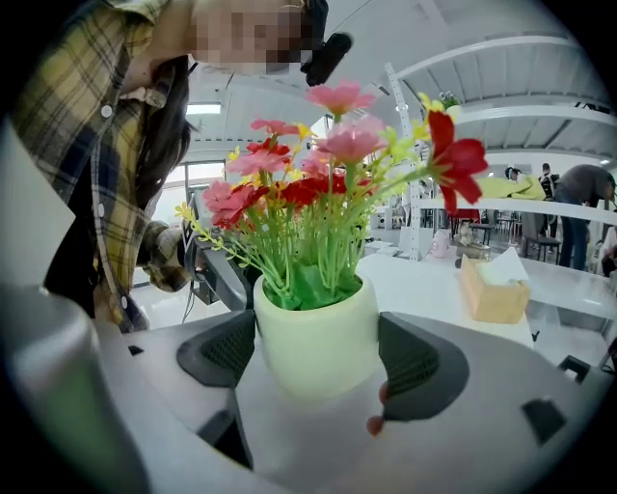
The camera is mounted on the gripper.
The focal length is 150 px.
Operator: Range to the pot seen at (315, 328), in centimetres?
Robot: 6.1 centimetres
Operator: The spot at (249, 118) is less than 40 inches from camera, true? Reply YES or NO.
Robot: NO
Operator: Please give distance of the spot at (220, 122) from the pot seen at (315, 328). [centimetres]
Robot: 360.4 centimetres
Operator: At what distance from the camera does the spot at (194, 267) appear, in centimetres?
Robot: 16.4 centimetres
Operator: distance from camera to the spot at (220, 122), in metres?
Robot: 2.057 metres
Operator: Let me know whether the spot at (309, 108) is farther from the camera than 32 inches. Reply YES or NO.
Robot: YES
